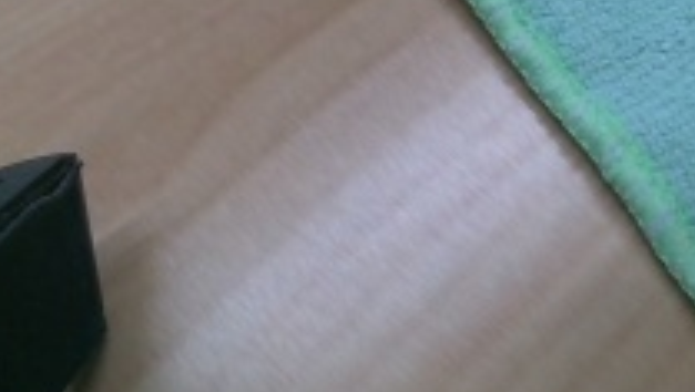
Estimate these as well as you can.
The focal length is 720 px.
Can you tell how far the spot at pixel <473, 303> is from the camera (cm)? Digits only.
9.7
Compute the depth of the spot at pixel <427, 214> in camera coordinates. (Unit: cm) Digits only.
10.2
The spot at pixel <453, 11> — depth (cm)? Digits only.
11.5
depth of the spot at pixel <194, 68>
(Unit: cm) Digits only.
11.3
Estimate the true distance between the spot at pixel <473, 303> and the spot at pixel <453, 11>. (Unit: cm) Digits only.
4.8
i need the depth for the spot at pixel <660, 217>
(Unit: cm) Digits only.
9.5
